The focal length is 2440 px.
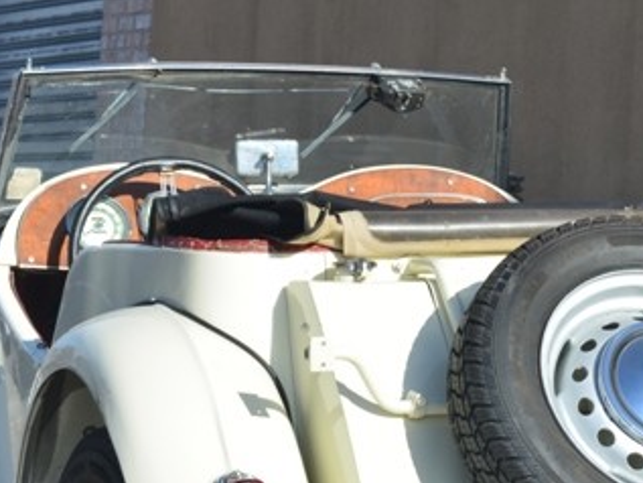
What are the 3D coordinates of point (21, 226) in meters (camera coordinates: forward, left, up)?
(6.27, 0.77, 0.04)

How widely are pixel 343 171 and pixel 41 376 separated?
1.89 meters

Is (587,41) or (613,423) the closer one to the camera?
(613,423)

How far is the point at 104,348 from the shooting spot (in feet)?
15.3

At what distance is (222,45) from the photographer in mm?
11742

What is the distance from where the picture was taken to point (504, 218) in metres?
4.77

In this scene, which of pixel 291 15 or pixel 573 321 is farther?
pixel 291 15

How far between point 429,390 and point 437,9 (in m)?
5.78

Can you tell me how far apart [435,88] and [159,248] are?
2.13 m

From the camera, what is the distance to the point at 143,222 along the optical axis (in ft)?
18.0

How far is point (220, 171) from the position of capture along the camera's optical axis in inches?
249

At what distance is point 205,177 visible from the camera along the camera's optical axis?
20.8 ft

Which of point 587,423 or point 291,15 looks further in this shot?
point 291,15

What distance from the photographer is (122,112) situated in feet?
21.8

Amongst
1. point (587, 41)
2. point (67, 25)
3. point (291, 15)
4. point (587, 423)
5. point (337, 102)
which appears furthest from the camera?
point (67, 25)

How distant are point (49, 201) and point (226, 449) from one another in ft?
6.87

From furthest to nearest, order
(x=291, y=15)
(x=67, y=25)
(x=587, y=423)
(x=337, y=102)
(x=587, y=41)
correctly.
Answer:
(x=67, y=25)
(x=291, y=15)
(x=587, y=41)
(x=337, y=102)
(x=587, y=423)

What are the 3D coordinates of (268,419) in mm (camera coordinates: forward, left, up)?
(4498, 97, -328)

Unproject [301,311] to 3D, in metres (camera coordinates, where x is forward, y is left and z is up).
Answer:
(4.58, 0.04, -0.13)

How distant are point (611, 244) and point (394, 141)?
2272 millimetres

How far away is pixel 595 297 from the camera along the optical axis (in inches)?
178

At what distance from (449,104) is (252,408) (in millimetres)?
2541

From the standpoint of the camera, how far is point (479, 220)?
477cm
